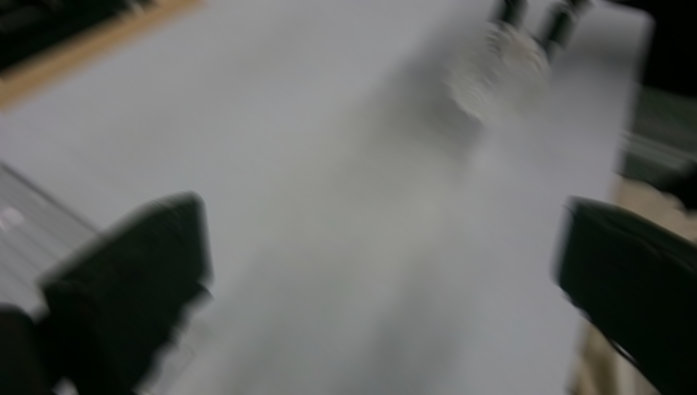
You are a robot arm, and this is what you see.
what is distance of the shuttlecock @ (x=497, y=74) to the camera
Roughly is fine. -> 10 inches
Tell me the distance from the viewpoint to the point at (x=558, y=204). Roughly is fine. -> 11 inches
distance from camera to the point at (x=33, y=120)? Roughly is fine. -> 13 inches
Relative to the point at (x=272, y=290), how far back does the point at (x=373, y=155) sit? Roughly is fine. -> 3 inches
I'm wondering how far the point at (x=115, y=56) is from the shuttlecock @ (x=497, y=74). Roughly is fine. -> 15 inches
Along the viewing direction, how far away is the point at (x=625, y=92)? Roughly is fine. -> 14 inches
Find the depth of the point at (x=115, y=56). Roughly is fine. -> 15 inches
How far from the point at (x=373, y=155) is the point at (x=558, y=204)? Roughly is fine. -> 6 inches
